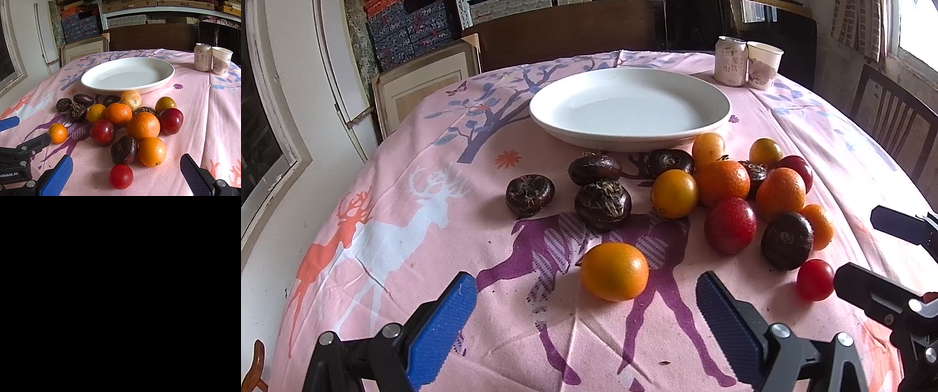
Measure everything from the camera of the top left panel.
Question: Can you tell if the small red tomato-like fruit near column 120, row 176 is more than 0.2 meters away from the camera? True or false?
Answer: False.

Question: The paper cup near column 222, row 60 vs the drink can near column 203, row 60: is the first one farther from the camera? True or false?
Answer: False.

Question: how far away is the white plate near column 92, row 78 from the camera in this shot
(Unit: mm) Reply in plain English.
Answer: The estimated depth of the white plate near column 92, row 78 from the camera is 397 millimeters.

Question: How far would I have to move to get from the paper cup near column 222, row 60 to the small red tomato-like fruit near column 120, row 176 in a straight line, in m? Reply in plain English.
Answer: distance from the paper cup near column 222, row 60 to the small red tomato-like fruit near column 120, row 176 is roughly 0.412 meters

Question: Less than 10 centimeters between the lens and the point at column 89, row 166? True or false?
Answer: False.

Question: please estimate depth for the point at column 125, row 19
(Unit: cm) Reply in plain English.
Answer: From where the picture was taken, the point at column 125, row 19 is about 118.3 centimeters away.

